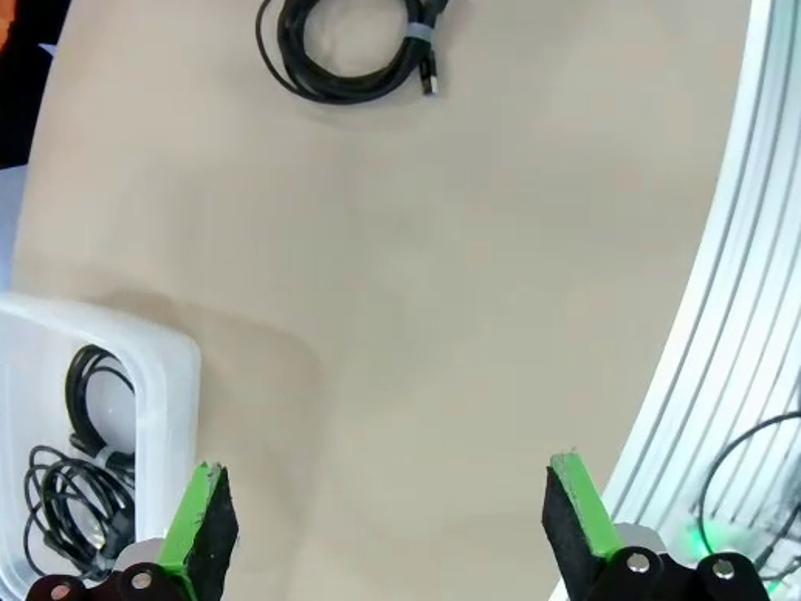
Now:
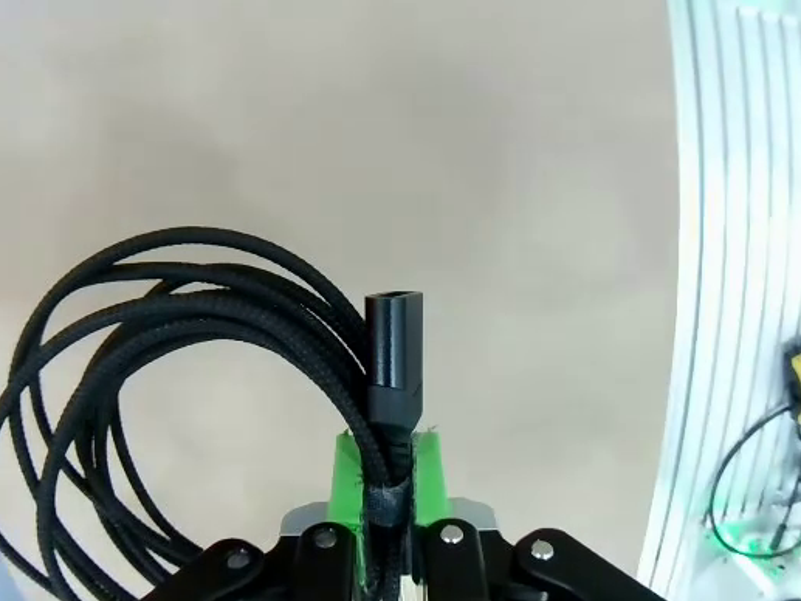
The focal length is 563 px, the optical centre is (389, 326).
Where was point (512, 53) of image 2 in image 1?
out of view
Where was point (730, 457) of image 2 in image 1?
[738, 443]
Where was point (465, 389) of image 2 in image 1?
[520, 148]
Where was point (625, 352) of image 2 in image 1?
[670, 179]
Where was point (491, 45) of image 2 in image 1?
out of view
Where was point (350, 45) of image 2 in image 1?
out of view
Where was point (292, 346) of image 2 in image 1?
moved
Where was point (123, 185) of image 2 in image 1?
out of view
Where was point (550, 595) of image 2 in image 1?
on the gripper
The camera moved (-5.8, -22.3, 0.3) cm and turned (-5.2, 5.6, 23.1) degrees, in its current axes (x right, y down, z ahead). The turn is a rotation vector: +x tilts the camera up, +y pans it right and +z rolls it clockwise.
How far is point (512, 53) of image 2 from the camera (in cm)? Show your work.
Match in image 1: out of view, so can't triangulate
Depth by eye ≈ 30.5 cm
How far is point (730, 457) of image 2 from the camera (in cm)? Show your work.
Match in image 1: (738, 443)
Lens distortion: too large to triangulate
Depth by eye ≈ 56.3 cm
